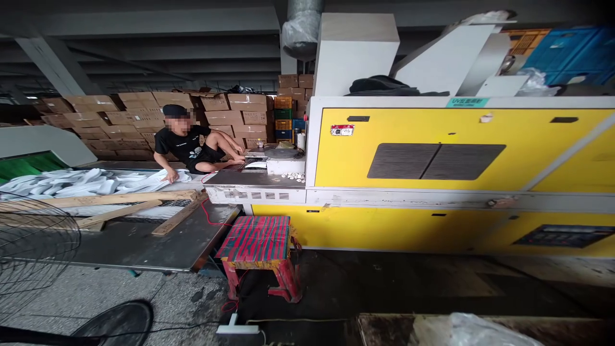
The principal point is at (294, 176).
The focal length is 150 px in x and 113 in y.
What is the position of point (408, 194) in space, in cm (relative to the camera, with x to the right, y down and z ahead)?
(66.2, 14.2, 88.2)

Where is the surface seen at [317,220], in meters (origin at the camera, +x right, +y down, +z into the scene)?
(0.159, 0.409, 1.065)

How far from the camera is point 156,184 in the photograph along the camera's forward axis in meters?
1.283

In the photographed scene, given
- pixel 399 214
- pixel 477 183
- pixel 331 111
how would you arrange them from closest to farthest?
pixel 331 111, pixel 477 183, pixel 399 214

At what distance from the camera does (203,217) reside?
3.032 feet

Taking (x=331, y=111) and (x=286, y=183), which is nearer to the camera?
(x=331, y=111)

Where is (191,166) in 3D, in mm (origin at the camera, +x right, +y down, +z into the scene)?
(-1077, -128, 1573)

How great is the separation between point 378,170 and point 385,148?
147mm

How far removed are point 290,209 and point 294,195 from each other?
16.2 centimetres

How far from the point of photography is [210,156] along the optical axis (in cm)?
167.1

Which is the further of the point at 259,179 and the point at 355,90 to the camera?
the point at 259,179

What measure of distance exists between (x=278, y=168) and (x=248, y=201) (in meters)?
0.342

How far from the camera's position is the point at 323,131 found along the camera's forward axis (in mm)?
684

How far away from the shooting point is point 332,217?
1039 mm

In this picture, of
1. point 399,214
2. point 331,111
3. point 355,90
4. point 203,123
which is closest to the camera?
point 331,111

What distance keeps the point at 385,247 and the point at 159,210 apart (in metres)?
1.751

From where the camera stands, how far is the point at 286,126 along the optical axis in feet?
11.686

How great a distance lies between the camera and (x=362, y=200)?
3.058ft

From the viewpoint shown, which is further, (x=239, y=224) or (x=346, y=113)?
(x=239, y=224)

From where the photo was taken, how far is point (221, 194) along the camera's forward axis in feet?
3.147

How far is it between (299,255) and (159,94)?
12.046ft

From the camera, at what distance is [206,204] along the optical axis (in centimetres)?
107.3

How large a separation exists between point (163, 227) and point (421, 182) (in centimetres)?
143.9
